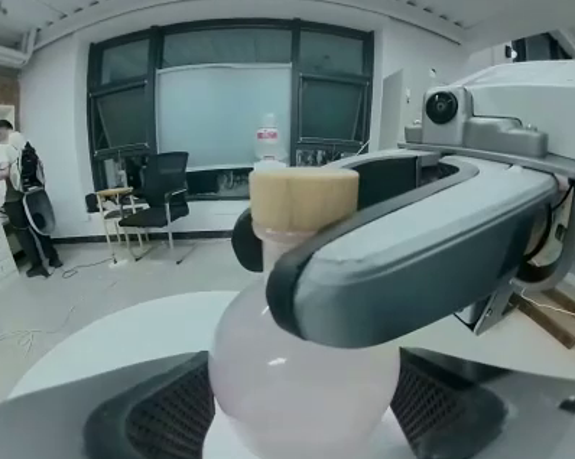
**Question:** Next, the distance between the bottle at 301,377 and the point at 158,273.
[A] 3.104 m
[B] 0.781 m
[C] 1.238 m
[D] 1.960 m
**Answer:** [D]

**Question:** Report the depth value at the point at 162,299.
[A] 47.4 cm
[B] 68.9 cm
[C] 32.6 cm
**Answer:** [C]

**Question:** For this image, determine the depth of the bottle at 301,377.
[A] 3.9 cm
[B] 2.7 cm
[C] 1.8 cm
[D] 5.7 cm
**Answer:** [D]

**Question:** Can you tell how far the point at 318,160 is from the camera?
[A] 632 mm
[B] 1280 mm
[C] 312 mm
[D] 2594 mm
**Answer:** [D]

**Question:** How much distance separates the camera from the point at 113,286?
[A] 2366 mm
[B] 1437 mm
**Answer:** [B]

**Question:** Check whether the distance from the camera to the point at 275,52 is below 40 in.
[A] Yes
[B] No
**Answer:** [B]

